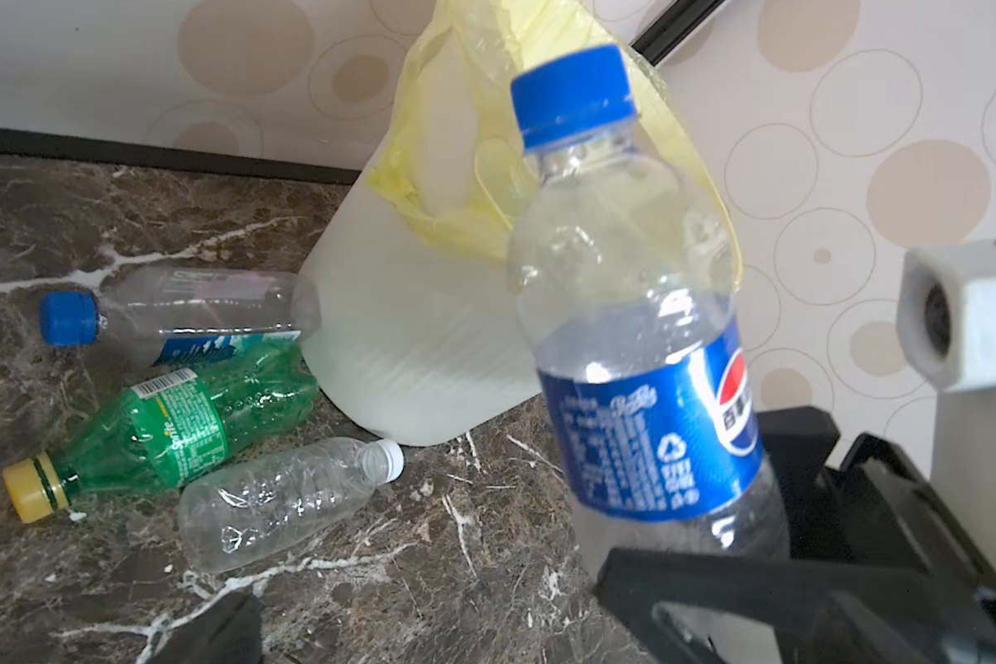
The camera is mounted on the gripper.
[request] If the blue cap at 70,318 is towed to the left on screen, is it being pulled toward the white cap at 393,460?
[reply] No.
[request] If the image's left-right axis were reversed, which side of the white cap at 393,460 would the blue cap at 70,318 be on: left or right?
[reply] Right.
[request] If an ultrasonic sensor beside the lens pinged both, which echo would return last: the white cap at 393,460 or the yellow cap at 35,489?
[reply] The white cap.
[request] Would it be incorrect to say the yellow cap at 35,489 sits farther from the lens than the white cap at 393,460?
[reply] Yes.
